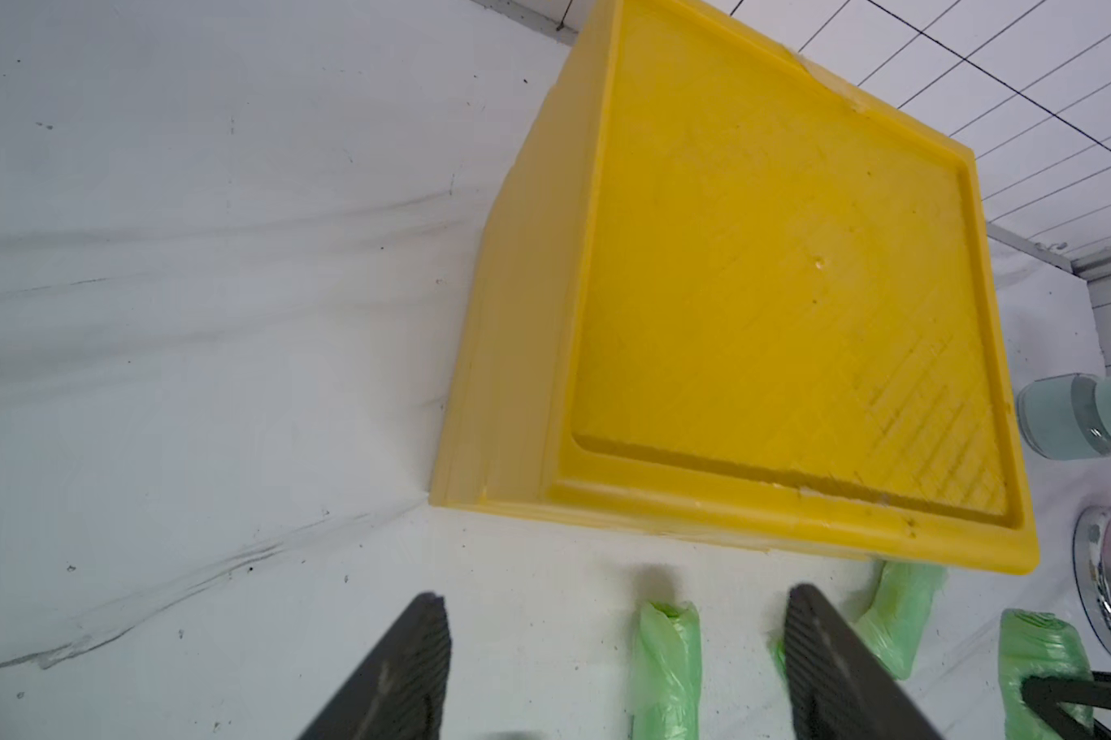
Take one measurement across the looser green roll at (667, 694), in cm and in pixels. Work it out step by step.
Real size ≈ 4.1 cm
Endpoints: (632, 693), (700, 695)
Size in pixels = √((700 - 632)² + (695 - 693)²) = 68 px
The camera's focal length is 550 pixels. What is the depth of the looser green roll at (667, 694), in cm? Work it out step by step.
Distance from the camera = focal length · real size / size in pixels = 550 · 4.1 / 68 = 33.2 cm
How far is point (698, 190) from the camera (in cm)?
19.4
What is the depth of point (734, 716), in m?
0.372
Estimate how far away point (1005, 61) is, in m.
0.507
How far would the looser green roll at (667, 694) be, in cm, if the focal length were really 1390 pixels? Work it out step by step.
Distance from the camera = focal length · real size / size in pixels = 1390 · 4.1 / 68 = 83.8 cm
